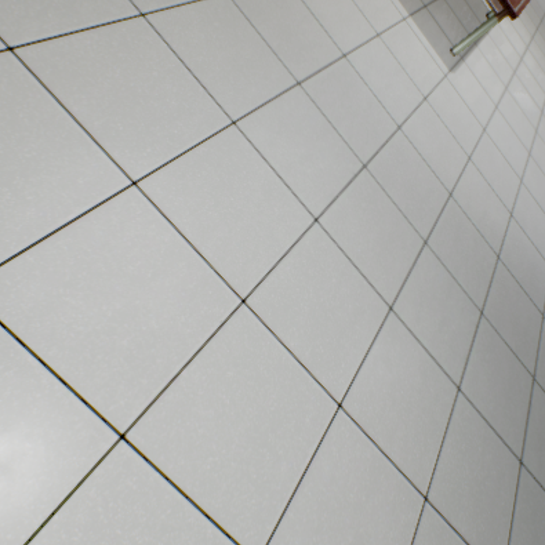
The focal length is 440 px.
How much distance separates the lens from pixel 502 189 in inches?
113

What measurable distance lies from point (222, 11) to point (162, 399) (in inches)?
62.3

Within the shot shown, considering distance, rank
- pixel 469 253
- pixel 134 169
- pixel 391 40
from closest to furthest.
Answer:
pixel 134 169
pixel 469 253
pixel 391 40

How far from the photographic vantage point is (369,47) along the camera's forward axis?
2461mm

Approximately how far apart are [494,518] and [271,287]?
1.35 metres

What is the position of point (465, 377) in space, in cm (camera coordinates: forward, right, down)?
(200, 90, 48)

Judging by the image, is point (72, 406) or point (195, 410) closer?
point (72, 406)

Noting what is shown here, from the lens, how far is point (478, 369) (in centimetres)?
208

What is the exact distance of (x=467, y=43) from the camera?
9.92 ft

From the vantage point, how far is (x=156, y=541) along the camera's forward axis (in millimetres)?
1185

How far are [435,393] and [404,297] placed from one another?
1.38ft

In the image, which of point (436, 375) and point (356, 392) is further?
point (436, 375)

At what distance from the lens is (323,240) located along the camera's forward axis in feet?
5.83

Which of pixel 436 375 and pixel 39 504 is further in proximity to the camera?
pixel 436 375

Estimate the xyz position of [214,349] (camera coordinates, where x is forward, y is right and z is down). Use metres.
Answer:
(1.40, -0.16, 0.22)

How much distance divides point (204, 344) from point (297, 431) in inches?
16.1

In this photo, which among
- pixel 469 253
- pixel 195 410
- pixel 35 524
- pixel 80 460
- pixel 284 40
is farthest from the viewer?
pixel 469 253

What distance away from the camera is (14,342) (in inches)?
45.2

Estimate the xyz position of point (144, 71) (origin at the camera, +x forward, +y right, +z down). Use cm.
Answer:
(156, -44, -71)

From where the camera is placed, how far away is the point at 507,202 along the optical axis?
112 inches

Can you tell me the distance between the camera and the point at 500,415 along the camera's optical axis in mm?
2056

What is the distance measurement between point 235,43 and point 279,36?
0.98ft

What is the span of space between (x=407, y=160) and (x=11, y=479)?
6.75ft
